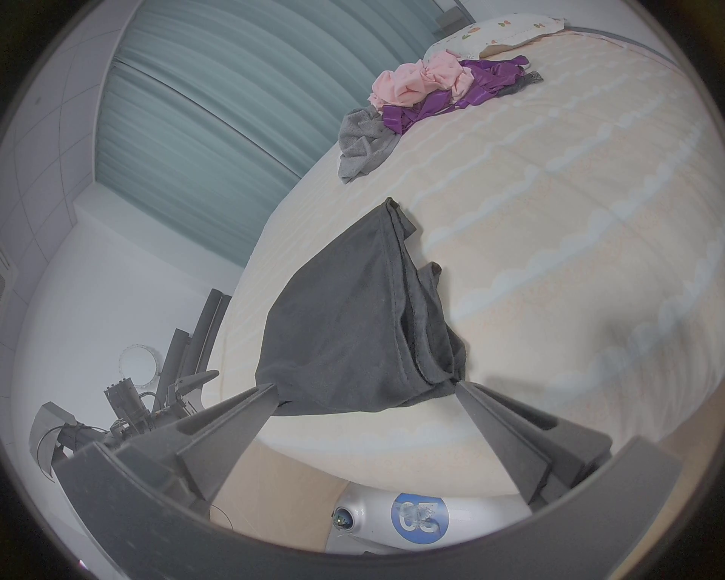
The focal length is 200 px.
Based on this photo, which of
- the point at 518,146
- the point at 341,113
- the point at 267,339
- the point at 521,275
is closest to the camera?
the point at 521,275

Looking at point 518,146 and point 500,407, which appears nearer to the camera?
point 500,407

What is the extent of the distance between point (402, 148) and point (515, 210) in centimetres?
29.5

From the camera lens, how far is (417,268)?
0.181 metres

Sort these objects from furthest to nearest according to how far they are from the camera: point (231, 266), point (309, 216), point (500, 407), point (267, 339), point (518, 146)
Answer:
1. point (231, 266)
2. point (309, 216)
3. point (267, 339)
4. point (518, 146)
5. point (500, 407)

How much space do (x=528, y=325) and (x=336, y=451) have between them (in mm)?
188

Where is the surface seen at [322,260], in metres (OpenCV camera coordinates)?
(-0.057, -0.044, 0.280)

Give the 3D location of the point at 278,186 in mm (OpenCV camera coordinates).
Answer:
(-756, -941, 1571)

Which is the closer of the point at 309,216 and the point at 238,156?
the point at 309,216

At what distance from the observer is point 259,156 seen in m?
1.325

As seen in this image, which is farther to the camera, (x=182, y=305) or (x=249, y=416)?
(x=182, y=305)

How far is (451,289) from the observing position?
0.147 metres

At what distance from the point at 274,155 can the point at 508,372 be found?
188.7cm

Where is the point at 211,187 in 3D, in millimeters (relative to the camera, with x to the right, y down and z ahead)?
(-1465, -998, 1477)

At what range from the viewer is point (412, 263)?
16.5 cm

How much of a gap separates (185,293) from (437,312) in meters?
2.940

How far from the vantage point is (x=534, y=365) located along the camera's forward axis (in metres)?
0.085

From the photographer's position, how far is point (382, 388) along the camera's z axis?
0.430 feet

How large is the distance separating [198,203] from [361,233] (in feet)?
7.671

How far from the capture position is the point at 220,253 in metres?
2.186

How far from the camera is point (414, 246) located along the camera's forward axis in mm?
195

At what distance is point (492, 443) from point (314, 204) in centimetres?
63.8

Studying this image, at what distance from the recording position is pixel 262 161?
136.2 centimetres
